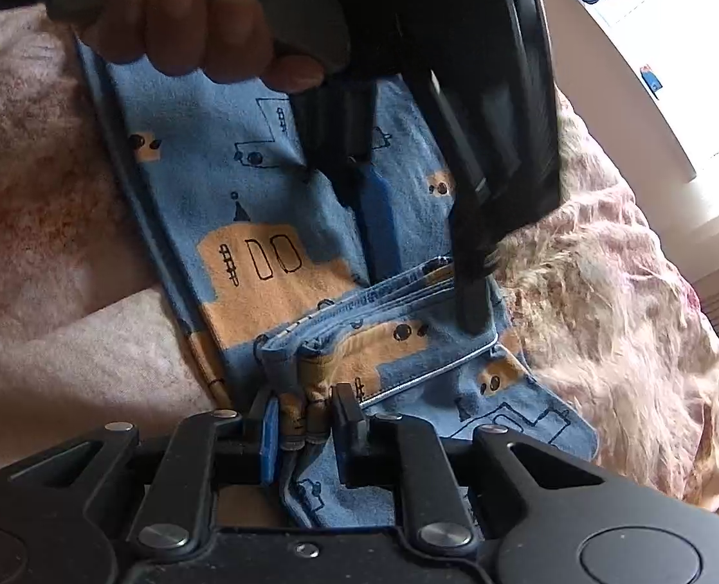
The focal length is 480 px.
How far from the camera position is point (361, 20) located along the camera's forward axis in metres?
0.123

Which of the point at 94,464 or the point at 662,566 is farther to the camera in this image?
the point at 94,464

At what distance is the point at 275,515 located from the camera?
151mm

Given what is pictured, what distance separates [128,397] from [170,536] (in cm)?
9.4

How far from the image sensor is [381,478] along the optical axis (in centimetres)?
9.2

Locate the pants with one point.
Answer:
(274, 250)

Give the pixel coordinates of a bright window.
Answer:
(718,64)

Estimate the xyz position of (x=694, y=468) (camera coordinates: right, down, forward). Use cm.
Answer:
(33.9, 17.4, 37.3)

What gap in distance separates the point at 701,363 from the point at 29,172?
0.567 meters

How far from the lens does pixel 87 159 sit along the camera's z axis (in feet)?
0.505

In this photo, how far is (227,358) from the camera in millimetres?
160

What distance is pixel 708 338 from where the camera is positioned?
1.398 feet

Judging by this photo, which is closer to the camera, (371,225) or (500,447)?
(500,447)

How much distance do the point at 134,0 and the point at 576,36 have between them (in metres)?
1.649

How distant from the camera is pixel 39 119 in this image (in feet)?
0.455

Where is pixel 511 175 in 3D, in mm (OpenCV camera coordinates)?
(44, -33, 130)

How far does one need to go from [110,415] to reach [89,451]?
0.059 metres

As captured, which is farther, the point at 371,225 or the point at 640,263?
the point at 640,263

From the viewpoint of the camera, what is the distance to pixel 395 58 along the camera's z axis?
5.09 inches
